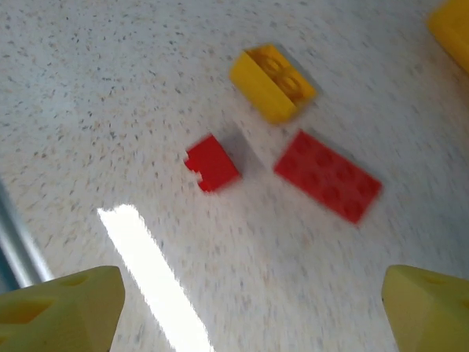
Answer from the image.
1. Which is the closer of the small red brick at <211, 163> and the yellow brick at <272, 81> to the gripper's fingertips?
the small red brick
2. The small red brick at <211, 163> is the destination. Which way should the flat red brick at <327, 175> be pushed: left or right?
left
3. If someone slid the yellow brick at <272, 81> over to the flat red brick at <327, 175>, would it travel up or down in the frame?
down
